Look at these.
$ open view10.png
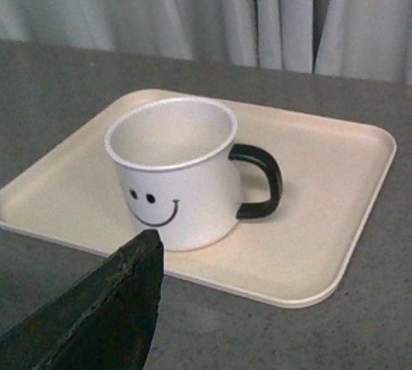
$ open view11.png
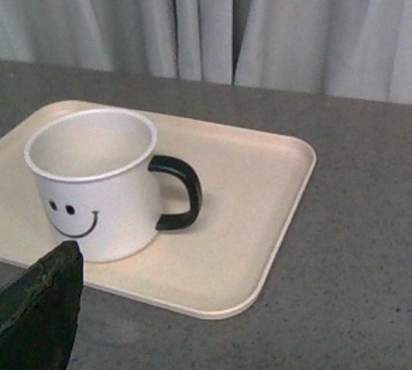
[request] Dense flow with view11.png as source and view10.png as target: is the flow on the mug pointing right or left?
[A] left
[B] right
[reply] B
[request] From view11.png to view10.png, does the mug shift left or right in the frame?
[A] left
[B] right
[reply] B
